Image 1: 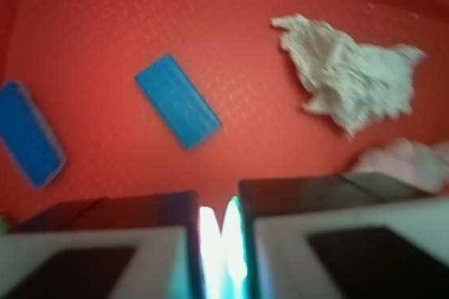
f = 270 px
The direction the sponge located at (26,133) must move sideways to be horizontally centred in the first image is right.
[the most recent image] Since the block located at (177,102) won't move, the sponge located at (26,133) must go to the right in the image to meet it.
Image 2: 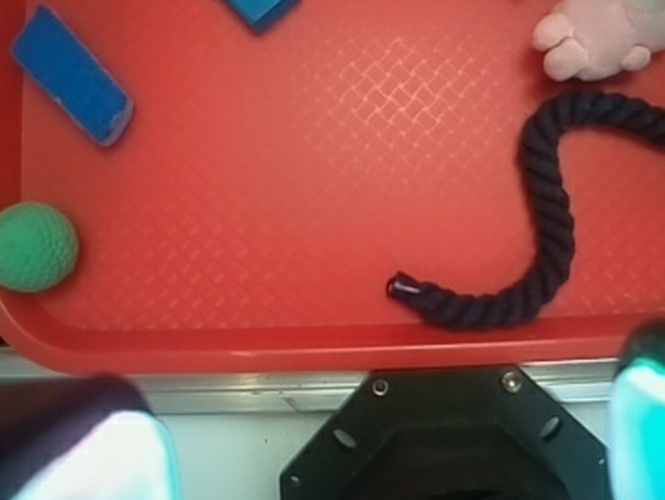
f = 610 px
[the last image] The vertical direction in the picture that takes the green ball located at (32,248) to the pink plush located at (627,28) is up.
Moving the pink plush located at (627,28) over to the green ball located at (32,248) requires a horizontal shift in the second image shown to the left.
